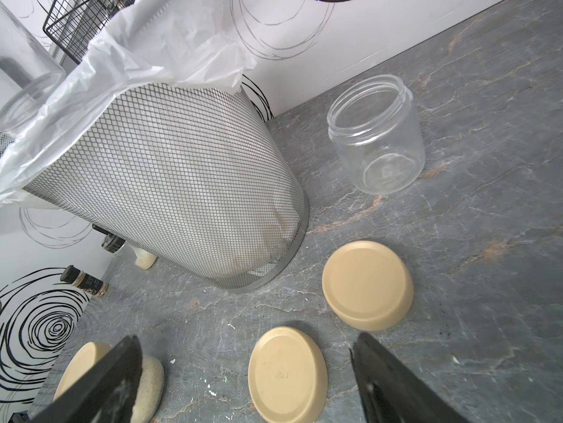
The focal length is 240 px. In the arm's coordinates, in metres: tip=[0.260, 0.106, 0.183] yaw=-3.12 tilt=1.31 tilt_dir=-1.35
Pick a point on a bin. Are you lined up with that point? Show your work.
Bin: pixel (172, 175)
Spot straight below the gripper: (376, 408)
Gap right in the image ≈ -0.073 m
Gap up in the image ≈ 0.139 m
Image right, in the arm's axes = (cos(yaw), sin(yaw)) = (cos(-3.12), sin(-3.12)) = (-1.000, -0.022)
Image up, in the arm's axes = (-sin(yaw), cos(yaw)) = (0.022, -1.000)
Move = gap right * image right + gap up * image up = -0.073 * (-1.000, -0.022) + 0.139 * (0.022, -1.000) = (0.076, -0.137) m
New position = tip + move = (0.260, 0.106) + (0.076, -0.137) = (0.336, -0.031) m
Distance to move = sqrt(0.076^2 + (-0.137)^2) = 0.157 m
Lined up (within 0.02 m)? 0.157 >= 0.02, so no
